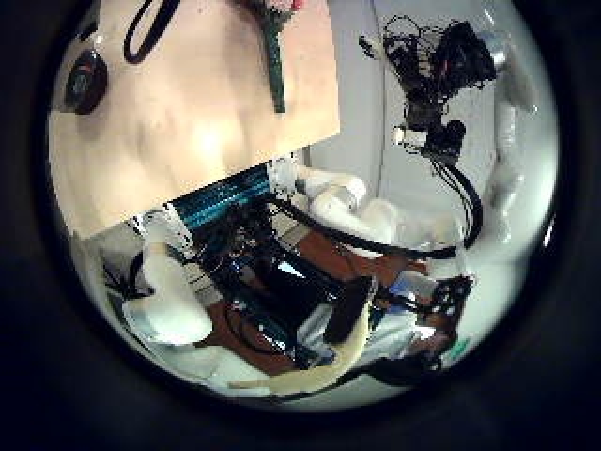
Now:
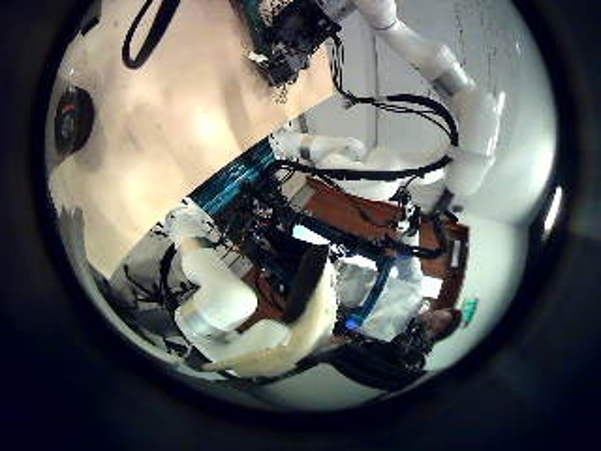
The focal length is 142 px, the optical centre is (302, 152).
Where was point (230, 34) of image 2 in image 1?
[247, 57]
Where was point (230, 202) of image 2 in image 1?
[212, 221]
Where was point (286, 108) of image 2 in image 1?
[289, 137]
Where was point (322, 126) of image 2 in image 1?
[324, 165]
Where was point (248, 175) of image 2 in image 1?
[237, 199]
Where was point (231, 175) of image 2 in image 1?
[220, 194]
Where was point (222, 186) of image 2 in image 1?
[207, 203]
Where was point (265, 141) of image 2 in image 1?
[262, 167]
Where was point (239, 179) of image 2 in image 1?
[226, 201]
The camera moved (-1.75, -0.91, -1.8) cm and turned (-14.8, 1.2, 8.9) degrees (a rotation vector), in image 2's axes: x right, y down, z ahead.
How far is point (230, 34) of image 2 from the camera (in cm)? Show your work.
In image 1: (247, 57)
Lens distortion: too large to triangulate
Depth ≈ 27.4 cm
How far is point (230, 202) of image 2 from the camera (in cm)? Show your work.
In image 1: (212, 221)
Lens distortion: too large to triangulate
Depth ≈ 44.5 cm
